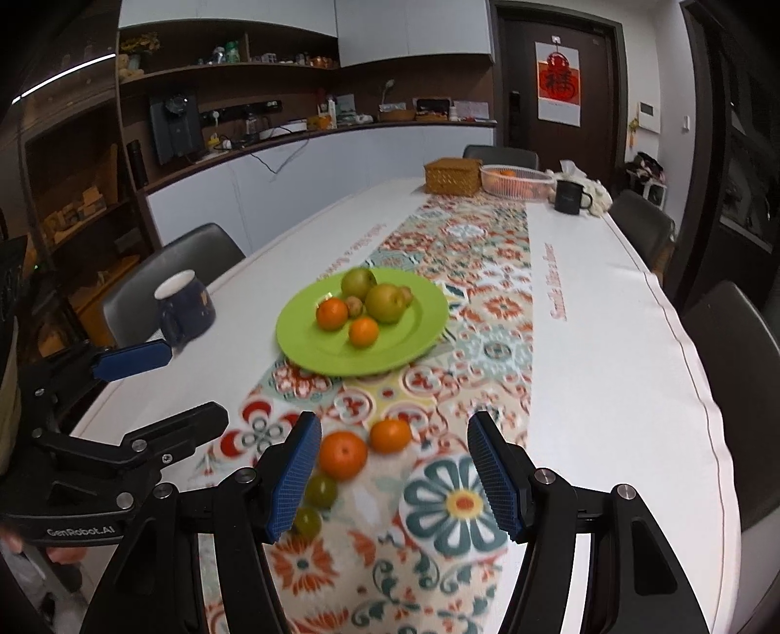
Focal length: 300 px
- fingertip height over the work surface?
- 12.5 cm.
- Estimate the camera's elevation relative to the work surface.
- 23.7 cm.
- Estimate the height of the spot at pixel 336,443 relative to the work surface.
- 3.4 cm.
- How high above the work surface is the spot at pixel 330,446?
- 3.3 cm.
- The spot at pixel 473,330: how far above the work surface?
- 0.0 cm.
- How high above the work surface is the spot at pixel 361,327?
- 3.1 cm.
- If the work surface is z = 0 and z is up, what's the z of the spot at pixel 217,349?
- 0.0 cm.
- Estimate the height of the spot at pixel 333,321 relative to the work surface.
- 2.5 cm.
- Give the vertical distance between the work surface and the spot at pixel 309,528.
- 2.2 cm.
